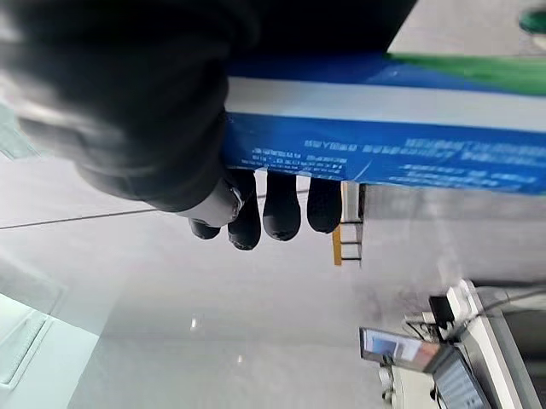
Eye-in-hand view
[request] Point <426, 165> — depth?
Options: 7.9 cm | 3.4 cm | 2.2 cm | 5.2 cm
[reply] 7.9 cm
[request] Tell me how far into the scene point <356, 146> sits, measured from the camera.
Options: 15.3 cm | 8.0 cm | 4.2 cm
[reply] 8.0 cm
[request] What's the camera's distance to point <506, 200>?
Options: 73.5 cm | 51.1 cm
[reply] 51.1 cm
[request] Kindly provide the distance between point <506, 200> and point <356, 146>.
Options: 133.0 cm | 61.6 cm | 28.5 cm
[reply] 61.6 cm
